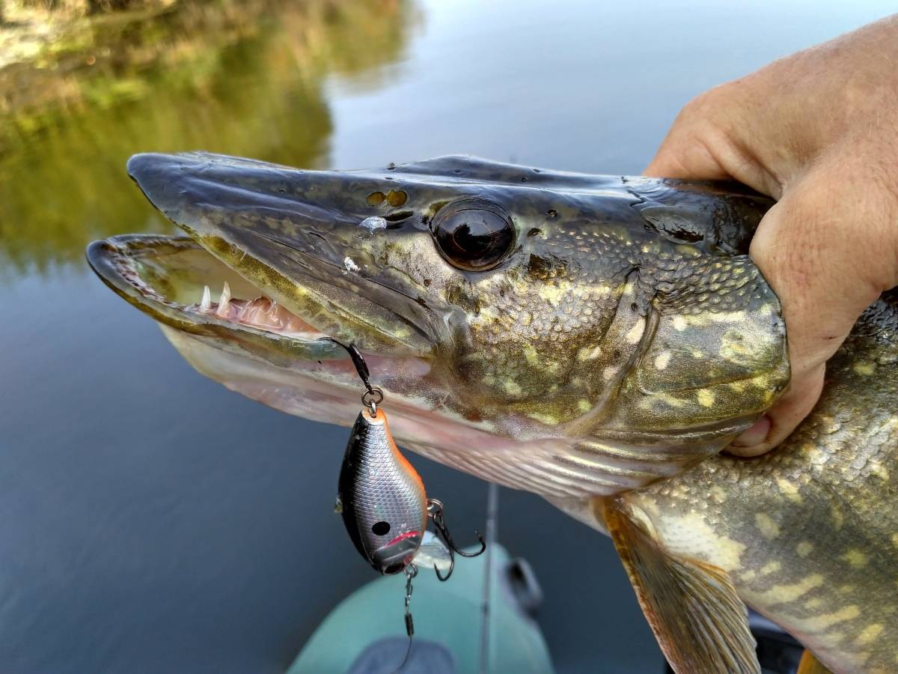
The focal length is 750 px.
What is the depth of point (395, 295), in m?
0.169
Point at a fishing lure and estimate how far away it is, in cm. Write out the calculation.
Pixel: (388, 493)
Edges: (328, 337), (441, 580)
Span in pixels = √((441 − 328)² + (580 − 337)²) = 268 px
Real span ≈ 6.2 cm
Depth = focal length × real span / span in pixels = 750 × 6.2 / 268 = 17.4 cm
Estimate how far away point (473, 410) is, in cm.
17.9
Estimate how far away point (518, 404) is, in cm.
17.8
